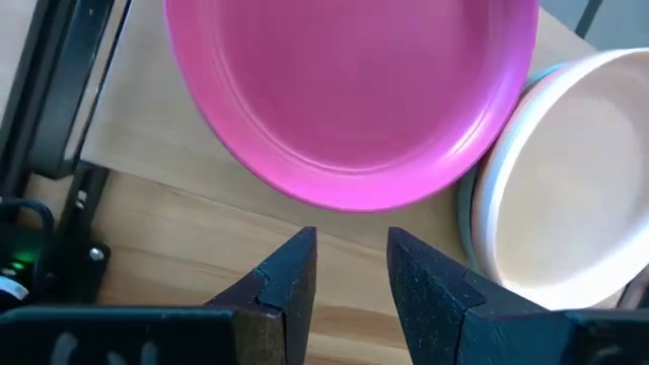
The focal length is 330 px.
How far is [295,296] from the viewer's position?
64 mm

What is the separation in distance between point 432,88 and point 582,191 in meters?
0.152

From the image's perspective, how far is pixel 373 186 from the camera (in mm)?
190

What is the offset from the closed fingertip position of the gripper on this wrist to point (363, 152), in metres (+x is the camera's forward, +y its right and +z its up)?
(0.084, 0.012, 0.038)

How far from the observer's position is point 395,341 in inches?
17.46

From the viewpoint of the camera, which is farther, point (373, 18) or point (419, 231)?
point (419, 231)

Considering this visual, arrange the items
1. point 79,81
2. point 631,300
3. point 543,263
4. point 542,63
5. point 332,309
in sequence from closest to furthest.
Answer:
point 79,81, point 542,63, point 543,263, point 332,309, point 631,300

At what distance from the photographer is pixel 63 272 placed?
28.3 centimetres

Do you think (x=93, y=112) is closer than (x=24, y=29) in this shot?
Yes

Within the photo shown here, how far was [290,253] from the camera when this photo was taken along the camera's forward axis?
8.2cm

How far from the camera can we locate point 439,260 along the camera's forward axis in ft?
0.261

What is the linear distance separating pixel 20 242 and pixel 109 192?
7.4 cm

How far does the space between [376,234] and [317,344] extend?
24.8 centimetres

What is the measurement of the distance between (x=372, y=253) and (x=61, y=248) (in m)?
0.311

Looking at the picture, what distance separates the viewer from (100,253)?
0.941 ft

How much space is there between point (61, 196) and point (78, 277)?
2.88 inches

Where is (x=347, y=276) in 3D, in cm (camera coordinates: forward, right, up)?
(39.8, 2.5, -11.0)

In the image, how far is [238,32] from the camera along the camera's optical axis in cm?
16.3

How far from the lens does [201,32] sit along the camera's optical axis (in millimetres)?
151

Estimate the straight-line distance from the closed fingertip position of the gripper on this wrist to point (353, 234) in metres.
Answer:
0.112

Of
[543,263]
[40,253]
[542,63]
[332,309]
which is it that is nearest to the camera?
[542,63]

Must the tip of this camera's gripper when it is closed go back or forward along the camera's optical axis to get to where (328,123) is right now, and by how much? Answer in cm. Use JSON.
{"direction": "forward", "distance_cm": 7.6}

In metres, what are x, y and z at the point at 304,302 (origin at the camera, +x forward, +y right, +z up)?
(0.076, -0.005, -0.027)

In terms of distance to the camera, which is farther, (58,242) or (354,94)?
(58,242)

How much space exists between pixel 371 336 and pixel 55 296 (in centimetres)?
34.3

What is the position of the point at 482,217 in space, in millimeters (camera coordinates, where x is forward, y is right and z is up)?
(193, 92, -19)

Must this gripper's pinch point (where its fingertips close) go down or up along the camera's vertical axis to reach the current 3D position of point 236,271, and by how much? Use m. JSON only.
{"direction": "down", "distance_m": 0.074}
